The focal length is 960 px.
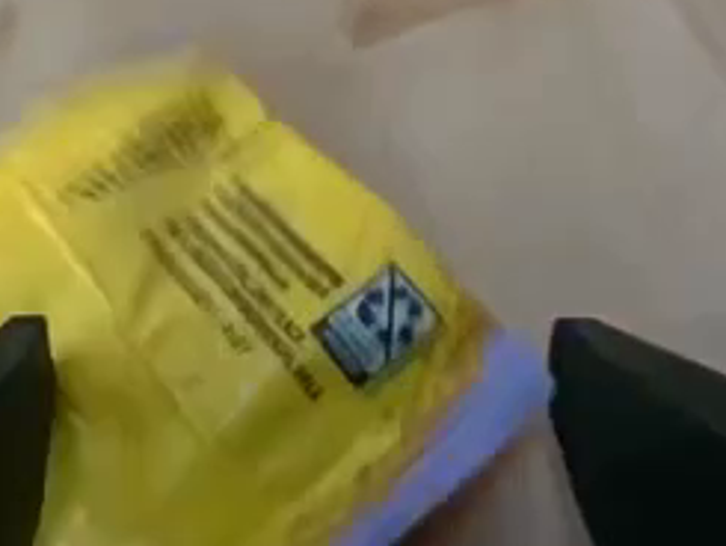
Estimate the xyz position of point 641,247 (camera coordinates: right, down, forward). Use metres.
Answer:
(0.034, -0.003, 0.126)

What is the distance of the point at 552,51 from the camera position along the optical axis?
13.7 cm

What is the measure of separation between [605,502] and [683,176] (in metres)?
0.05

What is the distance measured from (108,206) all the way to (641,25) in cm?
7.7

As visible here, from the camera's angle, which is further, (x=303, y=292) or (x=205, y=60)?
(x=205, y=60)

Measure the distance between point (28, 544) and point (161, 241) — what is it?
36 millimetres

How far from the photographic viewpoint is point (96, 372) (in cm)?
10.3

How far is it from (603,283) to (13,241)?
72mm

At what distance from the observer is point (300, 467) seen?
0.10 m

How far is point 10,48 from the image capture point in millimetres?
151

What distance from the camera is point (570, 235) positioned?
12.7 cm

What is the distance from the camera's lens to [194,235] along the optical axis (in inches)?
4.32

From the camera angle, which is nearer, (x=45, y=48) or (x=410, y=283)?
(x=410, y=283)

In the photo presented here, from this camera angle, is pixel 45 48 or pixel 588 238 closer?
pixel 588 238

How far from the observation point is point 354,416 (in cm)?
10.4

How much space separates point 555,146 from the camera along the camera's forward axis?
13.2 centimetres

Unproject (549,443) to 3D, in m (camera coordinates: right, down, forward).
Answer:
(0.021, 0.020, 0.119)
